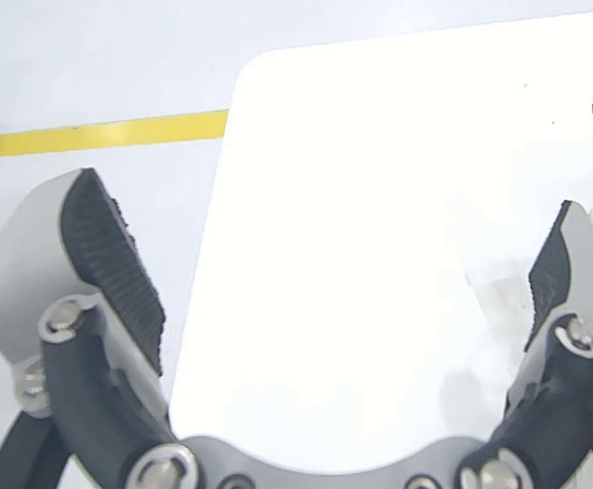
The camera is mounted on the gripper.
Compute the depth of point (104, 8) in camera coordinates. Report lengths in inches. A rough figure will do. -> 69 inches
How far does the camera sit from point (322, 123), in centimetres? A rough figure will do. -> 52 centimetres
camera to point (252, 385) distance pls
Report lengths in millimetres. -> 468 millimetres
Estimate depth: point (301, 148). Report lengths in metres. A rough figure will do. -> 0.52 metres
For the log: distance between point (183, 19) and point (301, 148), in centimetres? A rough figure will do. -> 133 centimetres
